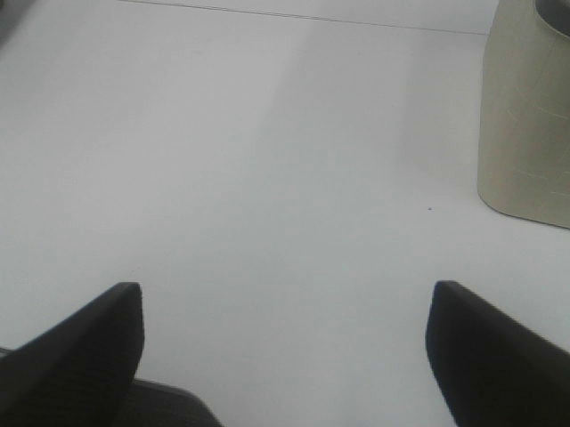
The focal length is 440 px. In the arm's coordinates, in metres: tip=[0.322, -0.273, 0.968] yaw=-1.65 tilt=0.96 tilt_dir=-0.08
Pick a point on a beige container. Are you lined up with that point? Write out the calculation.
Beige container: at (525, 115)
Going straight down, the gripper lands: below the picture
Offset right in the picture ≈ 0.201 m
Offset up in the picture ≈ 0.219 m
Picture right, in the arm's axes = (cos(yaw), sin(yaw)) = (cos(-1.65), sin(-1.65)) = (-0.079, -0.997)
Picture up, in the arm's axes = (-sin(yaw), cos(yaw)) = (0.997, -0.079)
Move = offset right × picture right + offset up × picture up = 0.201 × (-0.079, -0.997) + 0.219 × (0.997, -0.079) = (0.202, -0.218) m
New position = tip + move = (0.322, -0.273) + (0.202, -0.218) = (0.524, -0.491) m
Distance to move = √(0.202² + (-0.218)²) = 0.297 m
Lined up (within 0.02 m)? 0.297 ≥ 0.02, so no
